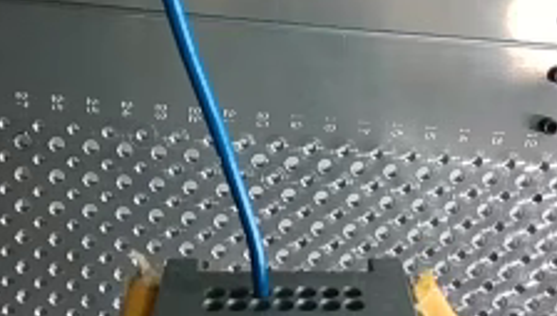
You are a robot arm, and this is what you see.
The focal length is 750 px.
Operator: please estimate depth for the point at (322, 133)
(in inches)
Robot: Roughly 17.5 in
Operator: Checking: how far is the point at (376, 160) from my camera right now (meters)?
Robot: Roughly 0.448 m
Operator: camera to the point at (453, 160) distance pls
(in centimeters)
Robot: Roughly 44.9 cm
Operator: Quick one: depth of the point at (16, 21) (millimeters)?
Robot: Roughly 424 mm
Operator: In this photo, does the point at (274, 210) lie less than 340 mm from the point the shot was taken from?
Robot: No
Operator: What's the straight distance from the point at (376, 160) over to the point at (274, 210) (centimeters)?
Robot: Roughly 6.9 cm
